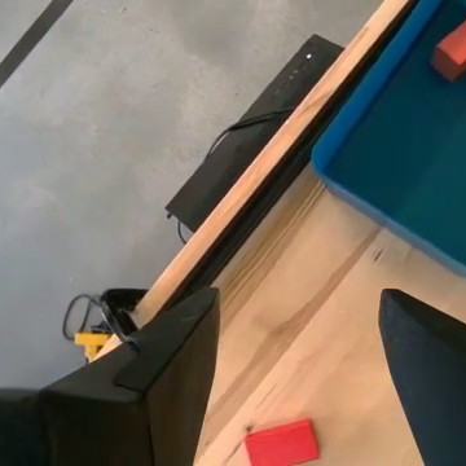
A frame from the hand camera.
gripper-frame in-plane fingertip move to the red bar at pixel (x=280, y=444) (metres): left by 0.001, down by 0.242
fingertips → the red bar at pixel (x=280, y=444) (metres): 0.306
